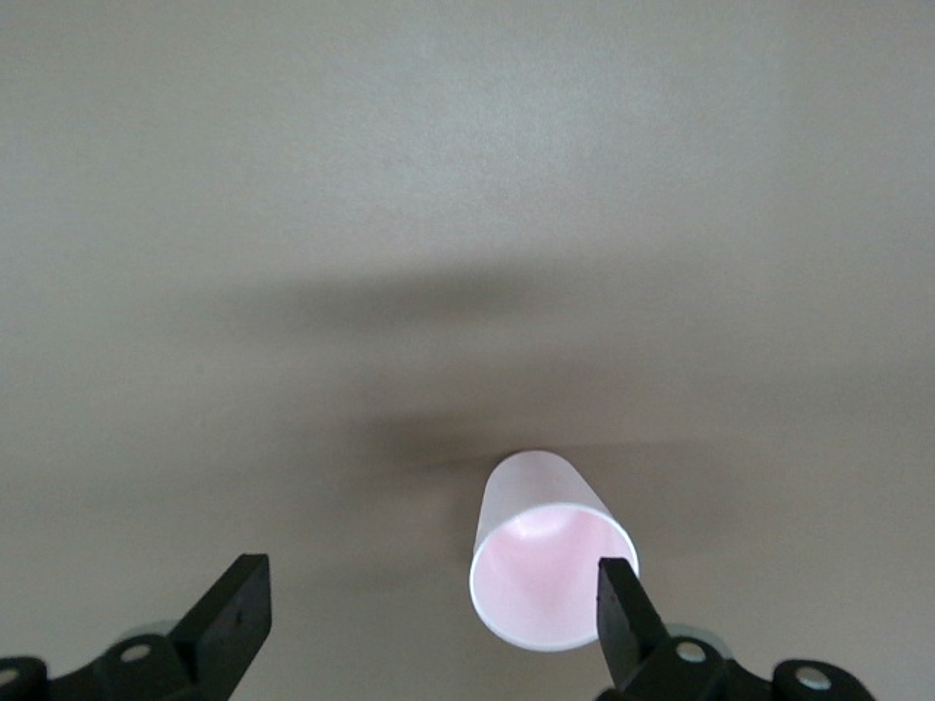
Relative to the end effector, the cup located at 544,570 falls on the right.
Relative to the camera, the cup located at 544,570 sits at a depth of 30.5 centimetres.
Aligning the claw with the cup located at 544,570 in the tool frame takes 4.9 centimetres right and 6.5 centimetres down.
